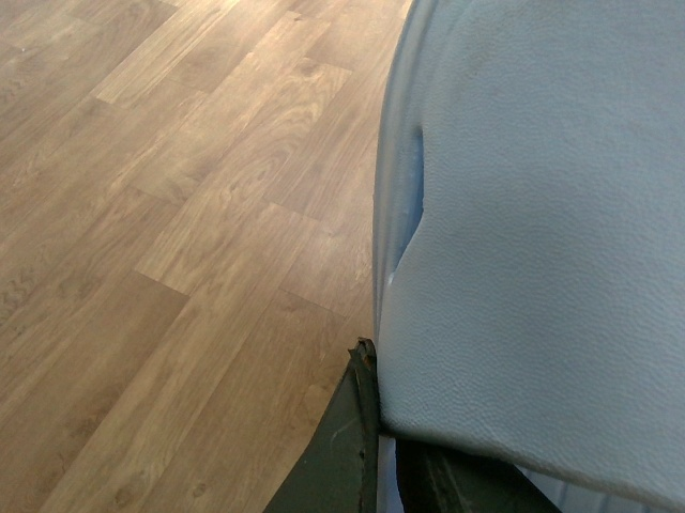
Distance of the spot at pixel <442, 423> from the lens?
0.066 metres

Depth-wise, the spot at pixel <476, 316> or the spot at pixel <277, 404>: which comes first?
the spot at pixel <476, 316>

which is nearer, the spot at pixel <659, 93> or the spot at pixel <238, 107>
the spot at pixel <659, 93>

